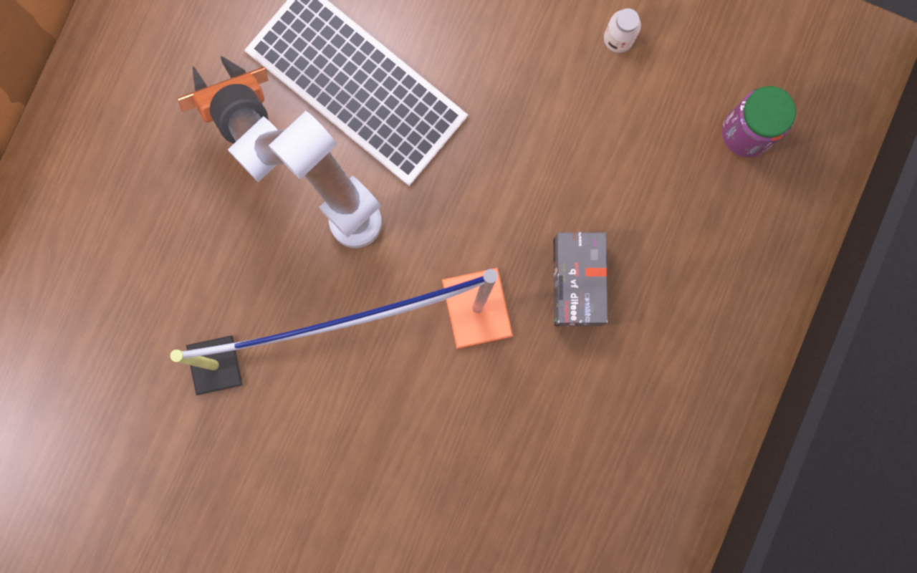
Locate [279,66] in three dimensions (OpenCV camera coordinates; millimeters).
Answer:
(-251, -309, 1960)

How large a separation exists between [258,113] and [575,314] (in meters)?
0.50

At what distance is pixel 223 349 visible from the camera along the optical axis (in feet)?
5.51

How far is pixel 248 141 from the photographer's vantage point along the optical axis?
1692 mm

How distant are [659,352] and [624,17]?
0.46m

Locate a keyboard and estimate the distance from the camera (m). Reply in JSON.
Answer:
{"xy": [357, 85], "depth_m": 1.959}

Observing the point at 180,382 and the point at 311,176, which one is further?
the point at 180,382

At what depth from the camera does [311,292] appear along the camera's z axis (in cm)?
194.7

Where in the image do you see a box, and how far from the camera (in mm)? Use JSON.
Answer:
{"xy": [580, 279], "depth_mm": 1885}

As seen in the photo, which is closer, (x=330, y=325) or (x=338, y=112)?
(x=330, y=325)

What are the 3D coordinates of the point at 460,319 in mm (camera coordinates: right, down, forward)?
(2, 46, 1933)

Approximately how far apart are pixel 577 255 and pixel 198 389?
1.801 feet

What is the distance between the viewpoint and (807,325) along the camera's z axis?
6.419 ft

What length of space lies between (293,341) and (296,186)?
0.22 m

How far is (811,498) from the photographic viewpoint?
108.26 inches

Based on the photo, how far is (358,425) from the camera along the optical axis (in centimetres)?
193.1

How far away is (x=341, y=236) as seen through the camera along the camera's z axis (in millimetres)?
1920

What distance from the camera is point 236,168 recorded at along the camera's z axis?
1.96m
